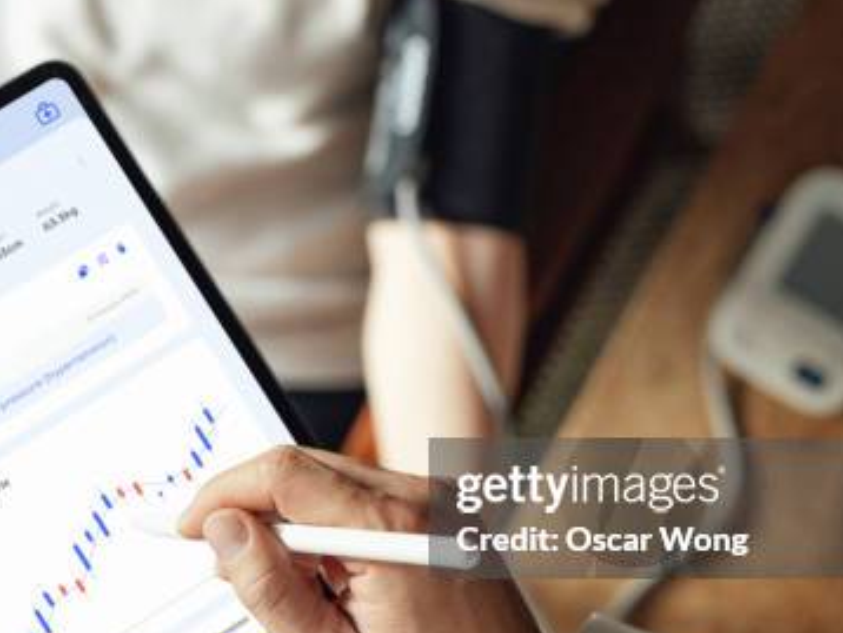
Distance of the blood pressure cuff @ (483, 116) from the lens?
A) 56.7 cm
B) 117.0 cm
B) 117.0 cm
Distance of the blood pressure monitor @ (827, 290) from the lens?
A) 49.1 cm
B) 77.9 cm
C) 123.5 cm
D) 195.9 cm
C) 123.5 cm
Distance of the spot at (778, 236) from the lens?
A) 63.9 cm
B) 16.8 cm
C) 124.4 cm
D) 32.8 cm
C) 124.4 cm
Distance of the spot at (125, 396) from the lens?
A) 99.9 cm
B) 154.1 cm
A) 99.9 cm
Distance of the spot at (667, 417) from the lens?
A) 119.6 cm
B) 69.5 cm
A) 119.6 cm
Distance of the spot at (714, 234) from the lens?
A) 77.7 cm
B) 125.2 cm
B) 125.2 cm
